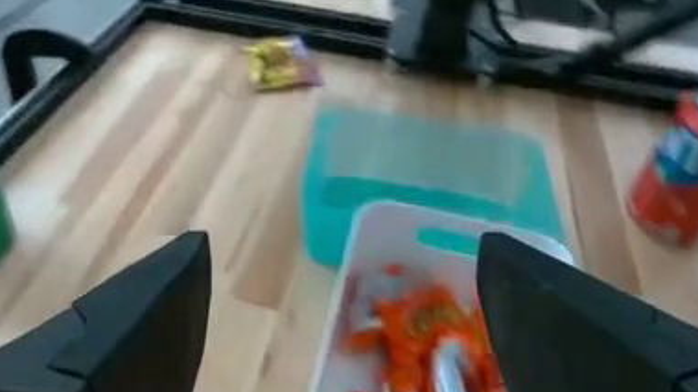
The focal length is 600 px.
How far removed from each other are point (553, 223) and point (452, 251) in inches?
3.18

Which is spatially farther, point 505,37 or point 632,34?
point 505,37

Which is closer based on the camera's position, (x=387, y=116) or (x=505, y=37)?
(x=387, y=116)

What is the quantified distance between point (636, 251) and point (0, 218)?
0.501m

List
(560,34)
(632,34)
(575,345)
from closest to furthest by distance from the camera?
(575,345)
(632,34)
(560,34)

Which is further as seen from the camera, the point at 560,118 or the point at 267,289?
the point at 560,118

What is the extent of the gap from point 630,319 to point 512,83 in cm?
65.8

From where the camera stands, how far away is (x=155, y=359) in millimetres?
74

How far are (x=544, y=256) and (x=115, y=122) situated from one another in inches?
21.25

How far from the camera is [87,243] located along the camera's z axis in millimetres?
449

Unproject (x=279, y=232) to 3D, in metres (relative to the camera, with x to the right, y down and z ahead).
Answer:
(-0.058, 0.030, 0.486)

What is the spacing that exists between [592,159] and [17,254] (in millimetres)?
527

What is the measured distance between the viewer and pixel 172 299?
7.9 centimetres

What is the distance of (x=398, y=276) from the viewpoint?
429 millimetres

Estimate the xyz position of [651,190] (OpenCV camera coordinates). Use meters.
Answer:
(0.248, -0.005, 0.515)

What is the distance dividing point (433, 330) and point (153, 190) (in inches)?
10.29

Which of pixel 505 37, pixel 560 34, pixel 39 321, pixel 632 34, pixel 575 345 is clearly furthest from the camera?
pixel 560 34

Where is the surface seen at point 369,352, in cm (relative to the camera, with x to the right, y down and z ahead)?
(1.2, 10.1, 39.5)

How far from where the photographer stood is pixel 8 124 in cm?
52.1

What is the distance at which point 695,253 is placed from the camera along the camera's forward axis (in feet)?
1.733

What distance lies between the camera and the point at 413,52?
0.682m

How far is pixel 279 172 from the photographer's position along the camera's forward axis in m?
0.541

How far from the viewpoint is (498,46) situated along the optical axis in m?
0.708
